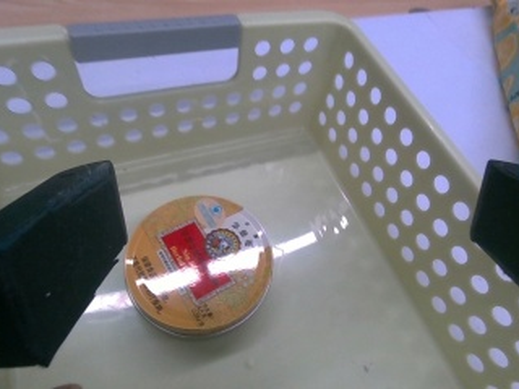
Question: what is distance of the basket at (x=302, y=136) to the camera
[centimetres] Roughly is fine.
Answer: About 25 cm

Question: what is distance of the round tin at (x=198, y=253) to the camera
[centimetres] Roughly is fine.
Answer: About 17 cm

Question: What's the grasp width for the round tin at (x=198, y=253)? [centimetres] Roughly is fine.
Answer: About 7 cm

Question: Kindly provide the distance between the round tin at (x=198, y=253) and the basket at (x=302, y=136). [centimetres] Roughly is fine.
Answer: About 12 cm

